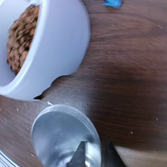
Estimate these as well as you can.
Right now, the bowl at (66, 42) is 9.1 cm from the gripper tips.
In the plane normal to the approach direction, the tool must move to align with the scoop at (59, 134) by 3.0 cm to the left and 1.4 cm up.
